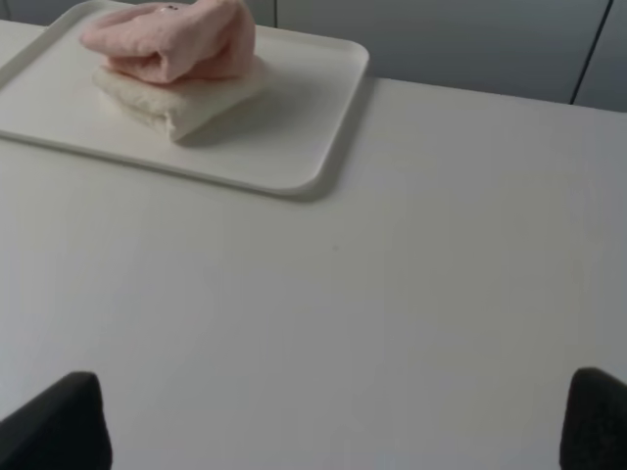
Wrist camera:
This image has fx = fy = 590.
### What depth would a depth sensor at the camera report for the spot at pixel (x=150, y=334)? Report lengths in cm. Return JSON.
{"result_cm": 43.3}

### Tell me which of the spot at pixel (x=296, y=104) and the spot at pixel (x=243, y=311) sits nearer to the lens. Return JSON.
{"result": "spot at pixel (x=243, y=311)"}

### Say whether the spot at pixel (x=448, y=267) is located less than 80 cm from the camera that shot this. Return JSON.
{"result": true}

